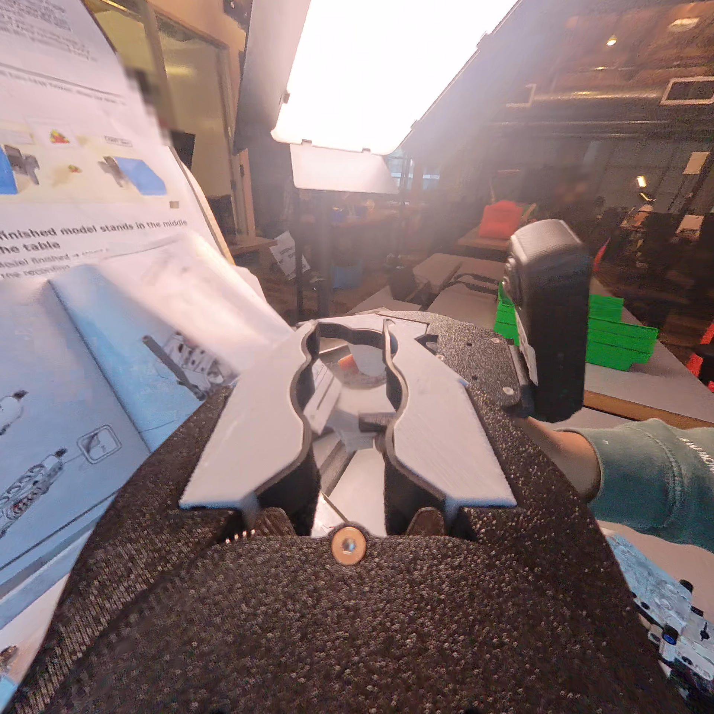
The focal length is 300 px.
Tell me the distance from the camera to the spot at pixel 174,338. 19.3 cm
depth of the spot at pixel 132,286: 18.3 cm
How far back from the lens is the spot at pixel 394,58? 34.0 cm
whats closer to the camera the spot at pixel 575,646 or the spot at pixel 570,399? the spot at pixel 575,646
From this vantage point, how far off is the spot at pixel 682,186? 396.5 cm
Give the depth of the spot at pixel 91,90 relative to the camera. 19.7 cm
